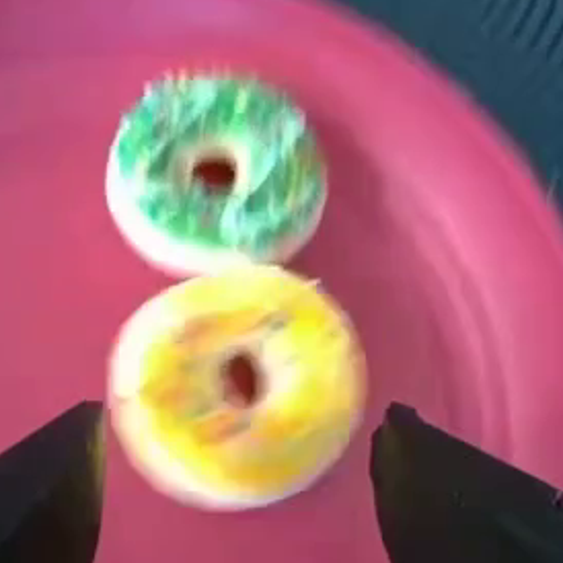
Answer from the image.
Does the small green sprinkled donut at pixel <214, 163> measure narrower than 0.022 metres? No
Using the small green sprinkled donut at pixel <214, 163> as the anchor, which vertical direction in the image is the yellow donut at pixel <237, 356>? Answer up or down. Down
